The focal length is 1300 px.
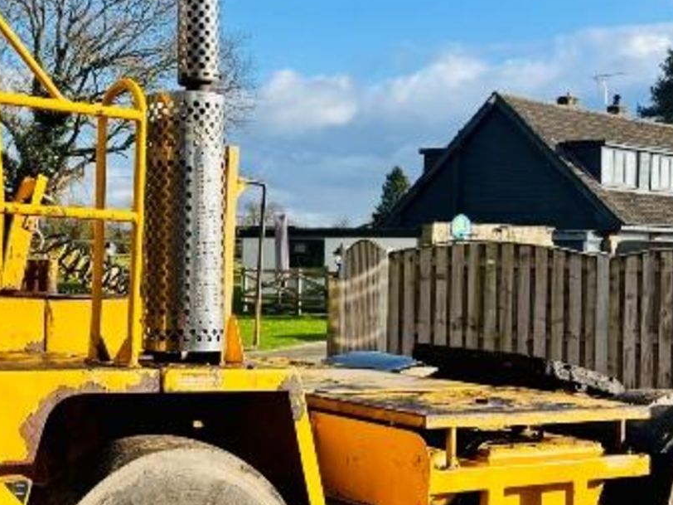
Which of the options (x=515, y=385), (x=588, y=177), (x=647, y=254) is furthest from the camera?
(x=588, y=177)

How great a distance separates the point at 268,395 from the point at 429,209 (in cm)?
3767

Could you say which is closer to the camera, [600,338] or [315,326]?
[600,338]

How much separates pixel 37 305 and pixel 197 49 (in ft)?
3.65

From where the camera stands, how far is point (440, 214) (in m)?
41.7

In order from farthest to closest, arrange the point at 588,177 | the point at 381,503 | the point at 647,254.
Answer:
the point at 588,177
the point at 647,254
the point at 381,503

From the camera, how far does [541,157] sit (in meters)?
37.9

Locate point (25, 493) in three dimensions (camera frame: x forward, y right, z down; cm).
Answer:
(383, -93, 73)

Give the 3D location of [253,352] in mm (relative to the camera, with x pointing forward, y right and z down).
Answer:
(5338, -344, 409)

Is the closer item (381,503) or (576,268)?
(381,503)

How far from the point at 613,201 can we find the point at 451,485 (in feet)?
108

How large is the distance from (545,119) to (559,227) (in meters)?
3.47

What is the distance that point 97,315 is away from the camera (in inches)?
163

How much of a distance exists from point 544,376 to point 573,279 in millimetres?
7228

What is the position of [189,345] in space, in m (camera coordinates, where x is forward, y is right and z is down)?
(4.24, -0.48, 0.31)

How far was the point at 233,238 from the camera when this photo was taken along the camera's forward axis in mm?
4461

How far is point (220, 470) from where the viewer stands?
4155 millimetres

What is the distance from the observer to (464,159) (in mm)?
40542

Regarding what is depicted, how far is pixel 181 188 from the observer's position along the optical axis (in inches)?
169

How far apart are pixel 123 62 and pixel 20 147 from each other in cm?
2366

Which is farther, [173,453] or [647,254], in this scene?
[647,254]

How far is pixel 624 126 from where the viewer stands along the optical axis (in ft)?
137

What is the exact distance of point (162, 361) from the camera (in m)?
4.24
